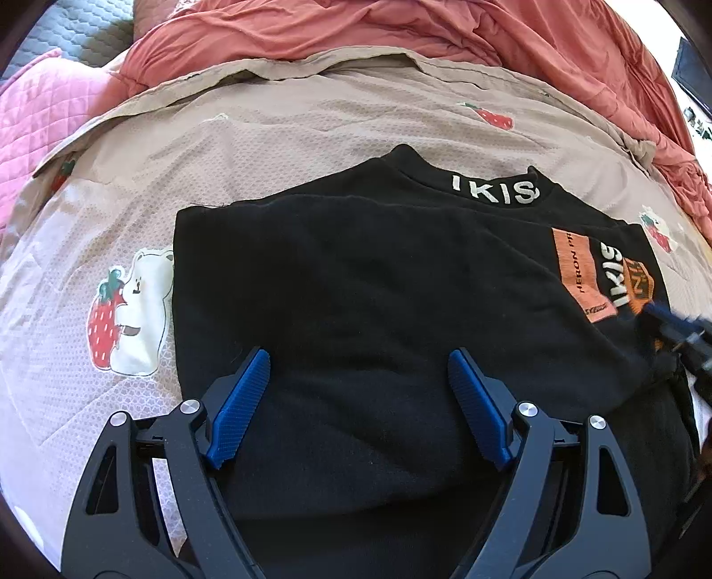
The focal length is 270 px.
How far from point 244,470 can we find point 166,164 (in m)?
0.24

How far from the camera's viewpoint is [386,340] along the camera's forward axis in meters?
0.10

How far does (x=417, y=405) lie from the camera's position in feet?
0.30

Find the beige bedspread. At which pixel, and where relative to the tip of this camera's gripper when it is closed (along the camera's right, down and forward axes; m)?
(311,124), offset (-0.039, -0.178, 0.084)

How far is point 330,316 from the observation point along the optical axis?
0.11 meters

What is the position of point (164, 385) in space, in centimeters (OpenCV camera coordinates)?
(-9.7, 5.1, 10.8)

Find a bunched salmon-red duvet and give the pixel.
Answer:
[400, 31]

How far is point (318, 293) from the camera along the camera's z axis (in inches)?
4.27

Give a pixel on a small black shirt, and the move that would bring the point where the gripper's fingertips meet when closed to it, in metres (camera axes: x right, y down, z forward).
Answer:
[356, 267], offset (0.001, -0.042, -0.016)

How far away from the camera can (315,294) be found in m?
0.11

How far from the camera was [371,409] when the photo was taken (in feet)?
0.29

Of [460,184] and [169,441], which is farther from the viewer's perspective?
[460,184]

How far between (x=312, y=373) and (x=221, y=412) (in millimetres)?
40

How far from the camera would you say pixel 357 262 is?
0.376ft

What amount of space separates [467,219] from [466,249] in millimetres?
23

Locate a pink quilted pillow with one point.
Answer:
(40,116)

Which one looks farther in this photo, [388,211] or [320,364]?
[388,211]

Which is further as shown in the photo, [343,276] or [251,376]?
[343,276]

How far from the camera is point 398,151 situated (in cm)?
17.8

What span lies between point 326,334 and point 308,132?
0.18m

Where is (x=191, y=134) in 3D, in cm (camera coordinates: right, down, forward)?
(-16.5, -15.1, 20.9)
